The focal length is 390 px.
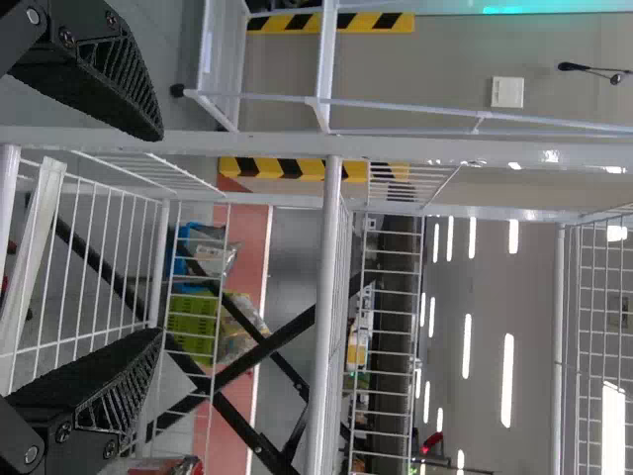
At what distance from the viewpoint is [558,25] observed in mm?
1511

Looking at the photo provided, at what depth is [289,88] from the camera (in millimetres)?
1670

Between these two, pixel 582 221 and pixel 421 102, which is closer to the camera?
pixel 582 221

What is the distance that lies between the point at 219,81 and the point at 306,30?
1.515ft

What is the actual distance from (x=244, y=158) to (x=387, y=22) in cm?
83.8

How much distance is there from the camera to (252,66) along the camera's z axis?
1.710 metres

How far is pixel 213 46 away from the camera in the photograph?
4.857 ft

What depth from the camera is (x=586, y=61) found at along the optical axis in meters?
1.476

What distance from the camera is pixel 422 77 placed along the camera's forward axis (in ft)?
5.163

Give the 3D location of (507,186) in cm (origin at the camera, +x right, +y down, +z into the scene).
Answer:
(78.4, -19.3, 157.8)

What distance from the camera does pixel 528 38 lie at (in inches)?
60.01

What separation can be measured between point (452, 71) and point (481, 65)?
0.113 meters

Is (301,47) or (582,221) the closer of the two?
(582,221)

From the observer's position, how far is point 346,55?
1643mm

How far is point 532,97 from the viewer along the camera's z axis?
1493mm

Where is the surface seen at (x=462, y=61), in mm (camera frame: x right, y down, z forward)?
(591, -693, 1555)

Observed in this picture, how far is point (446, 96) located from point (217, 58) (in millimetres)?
921

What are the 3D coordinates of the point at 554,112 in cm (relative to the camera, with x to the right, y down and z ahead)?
(91.3, -46.5, 147.3)

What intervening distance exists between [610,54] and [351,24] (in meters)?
1.011

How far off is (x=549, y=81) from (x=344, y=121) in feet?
2.636

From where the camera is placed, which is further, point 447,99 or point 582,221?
point 447,99
